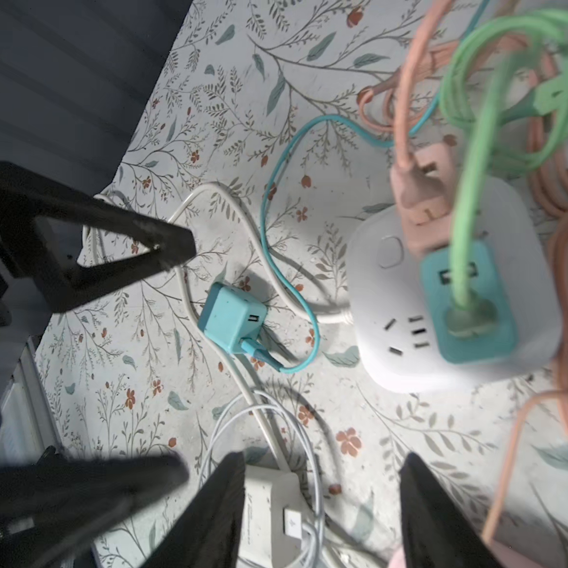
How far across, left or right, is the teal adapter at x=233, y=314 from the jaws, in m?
left 0.064 metres

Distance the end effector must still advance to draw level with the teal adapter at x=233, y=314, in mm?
152 millimetres

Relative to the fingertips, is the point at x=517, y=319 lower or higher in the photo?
higher

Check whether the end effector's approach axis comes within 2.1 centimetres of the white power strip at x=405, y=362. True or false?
false

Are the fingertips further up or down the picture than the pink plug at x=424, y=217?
down

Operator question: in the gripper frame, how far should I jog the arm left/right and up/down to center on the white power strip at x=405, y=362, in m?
right 0.045 metres; down 0.024 metres

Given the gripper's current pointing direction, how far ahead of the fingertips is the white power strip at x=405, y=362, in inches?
2.8 inches

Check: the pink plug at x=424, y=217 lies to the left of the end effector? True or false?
false

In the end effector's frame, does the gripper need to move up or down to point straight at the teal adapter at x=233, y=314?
down

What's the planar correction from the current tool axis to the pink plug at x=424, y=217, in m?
right 0.040 metres; up 0.053 metres

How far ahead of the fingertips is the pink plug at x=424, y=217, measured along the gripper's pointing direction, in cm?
5.8 centimetres

